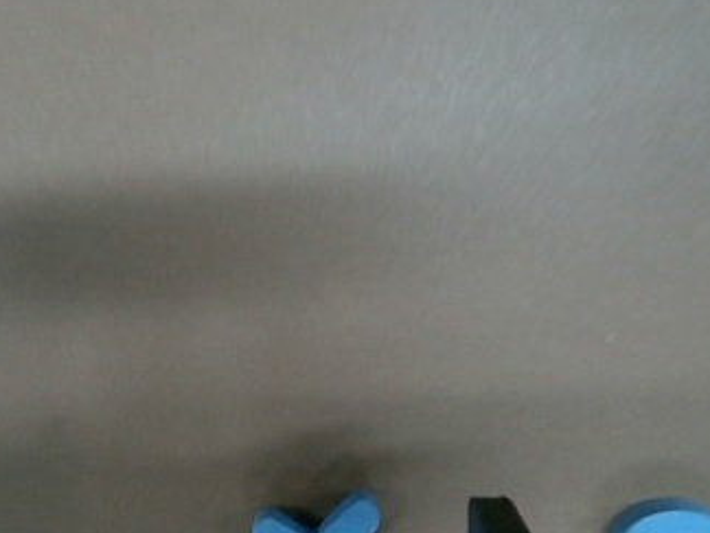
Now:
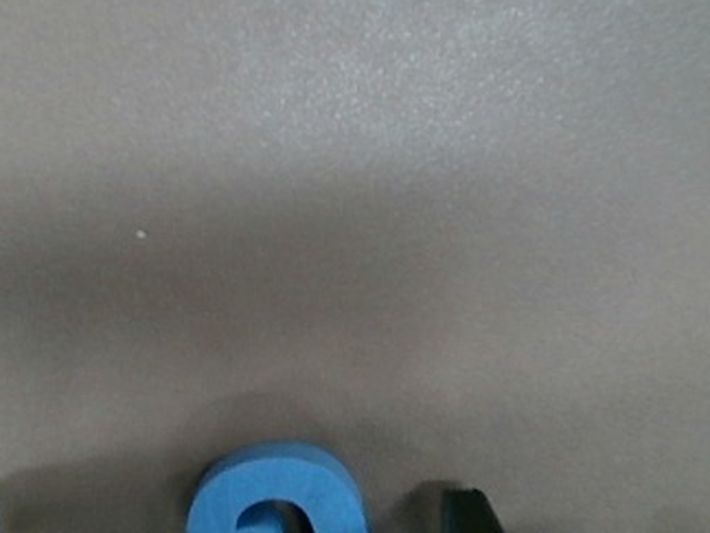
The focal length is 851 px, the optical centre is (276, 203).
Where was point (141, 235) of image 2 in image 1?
[608, 341]
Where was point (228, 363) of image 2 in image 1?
[651, 440]
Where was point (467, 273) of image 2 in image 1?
out of view
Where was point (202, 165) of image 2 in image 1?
[661, 300]
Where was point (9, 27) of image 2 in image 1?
[545, 181]
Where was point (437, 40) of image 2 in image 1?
out of view
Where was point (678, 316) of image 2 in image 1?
out of view
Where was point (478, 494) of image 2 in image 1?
on the gripper
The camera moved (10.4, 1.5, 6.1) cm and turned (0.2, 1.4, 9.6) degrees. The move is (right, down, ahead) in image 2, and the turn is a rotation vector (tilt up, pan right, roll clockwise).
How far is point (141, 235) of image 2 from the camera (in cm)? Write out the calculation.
Match in image 1: (608, 341)
Lens distortion: small
Corrected for the turn = (608, 341) rotated by (-0.2, -1.4, -9.6) degrees = (603, 288)
Shift in x = 603 - 141 = 462 px
Pixels from centre = 603 - 276 = 327 px
Depth = (focal length × move right - pixels from centre × move ahead) / shift = (851 × 10.4 - 327 × 6.1) / 462 = (8850.4 - 1994.7) / 462 = 6855.7 / 462 = 14.8 cm
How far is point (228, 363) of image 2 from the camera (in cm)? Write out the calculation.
Match in image 1: (651, 440)
Lens distortion: small
Corrected for the turn = (651, 440) rotated by (-0.2, -1.4, -9.6) degrees = (661, 377)
Shift in x = 661 - 228 = 433 px
Pixels from centre = 661 - 276 = 385 px
Depth = (focal length × move right - pixels from centre × move ahead) / shift = (851 × 10.4 - 385 × 6.1) / 433 = (8850.4 - 2348.5) / 433 = 6501.9 / 433 = 15.0 cm
